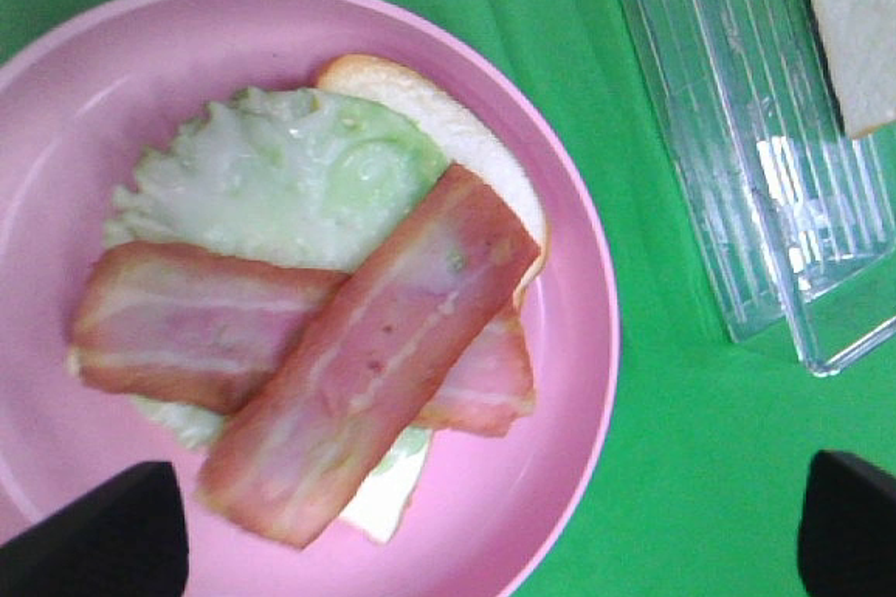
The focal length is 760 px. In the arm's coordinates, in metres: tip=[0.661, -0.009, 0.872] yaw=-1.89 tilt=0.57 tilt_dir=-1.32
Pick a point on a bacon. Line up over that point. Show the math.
Bacon: pixel (290, 458)
Where the gripper would land: (294, 392)
Gap right in the image: about -0.001 m
Gap up in the image: about -0.019 m
Image right, in the arm's axes = (cos(yaw), sin(yaw)) = (cos(-1.89), sin(-1.89)) = (-0.314, -0.949)
Image up, in the arm's axes = (-sin(yaw), cos(yaw)) = (0.949, -0.314)
Move = gap right * image right + gap up * image up = -0.001 * (-0.314, -0.949) + (-0.019) * (0.949, -0.314) = (-0.018, 0.007) m
Goal = tip + move = (0.661, -0.009) + (-0.018, 0.007) = (0.643, -0.002) m
Distance to move = sqrt((-0.018)^2 + 0.007^2) = 0.019 m
Lined up already (within 0.02 m)? 0.019 < 0.02, so yes
